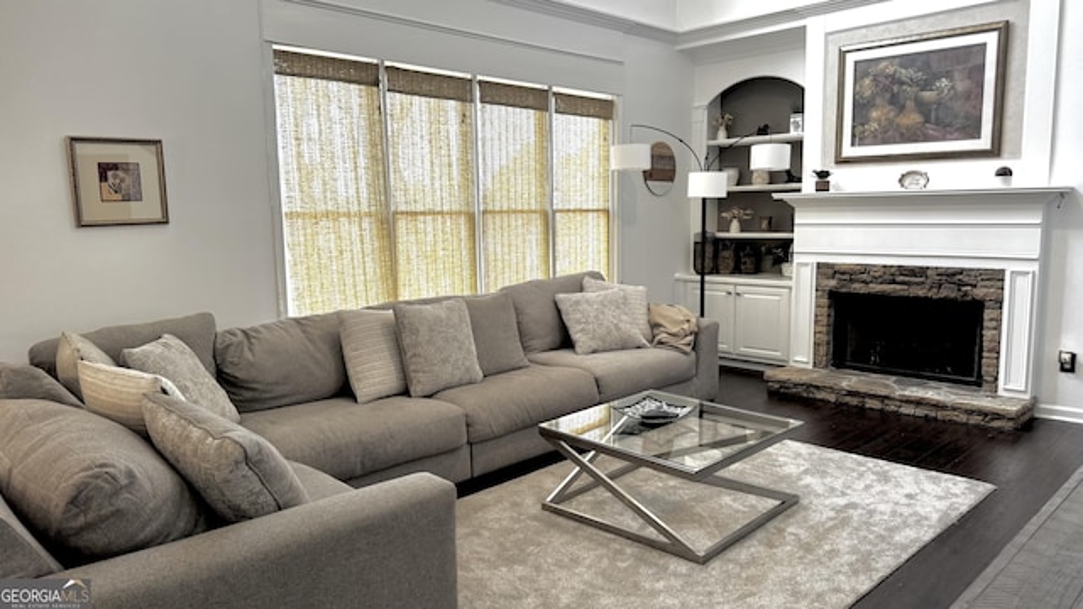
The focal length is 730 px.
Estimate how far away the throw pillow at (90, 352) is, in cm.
268.2
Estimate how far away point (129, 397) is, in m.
2.123
